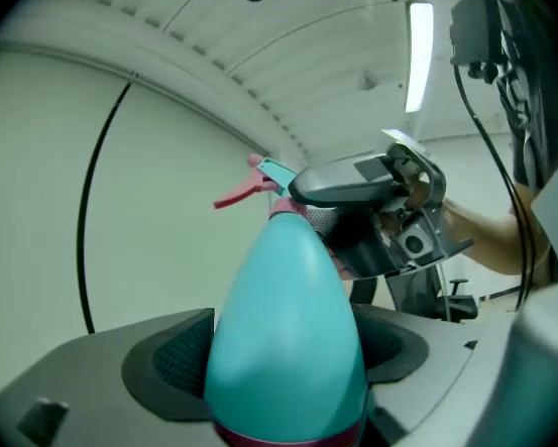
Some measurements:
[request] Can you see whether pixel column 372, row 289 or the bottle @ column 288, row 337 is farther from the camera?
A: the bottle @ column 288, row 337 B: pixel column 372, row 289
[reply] B
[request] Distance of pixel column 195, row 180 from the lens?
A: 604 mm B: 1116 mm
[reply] B
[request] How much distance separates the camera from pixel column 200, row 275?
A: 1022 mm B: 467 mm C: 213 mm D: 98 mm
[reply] A
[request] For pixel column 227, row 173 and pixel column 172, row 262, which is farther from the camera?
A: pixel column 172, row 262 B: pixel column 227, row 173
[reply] B
